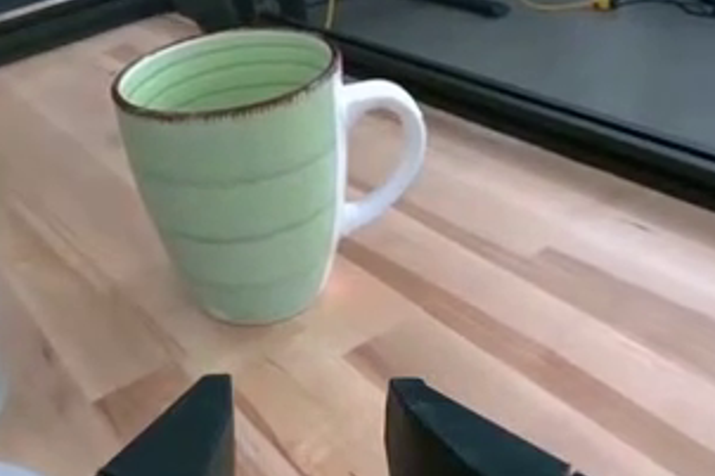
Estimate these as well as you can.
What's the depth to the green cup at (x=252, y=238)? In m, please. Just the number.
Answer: 0.302
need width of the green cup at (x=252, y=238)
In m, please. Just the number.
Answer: 0.116
